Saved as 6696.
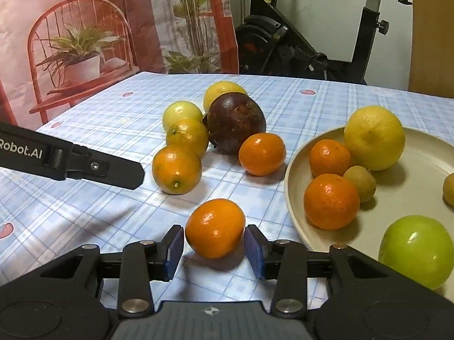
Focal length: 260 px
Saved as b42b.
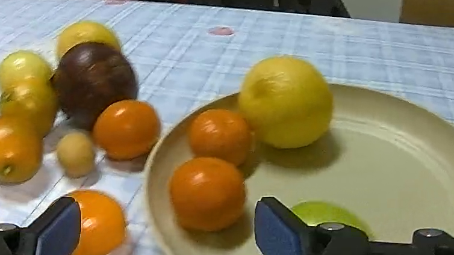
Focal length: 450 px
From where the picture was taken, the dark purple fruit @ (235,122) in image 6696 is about 23.4 centimeters away.
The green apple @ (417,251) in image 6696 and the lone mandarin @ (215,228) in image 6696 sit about 10.6 centimeters from each other.
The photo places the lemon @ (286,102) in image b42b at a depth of 24.0 centimeters.
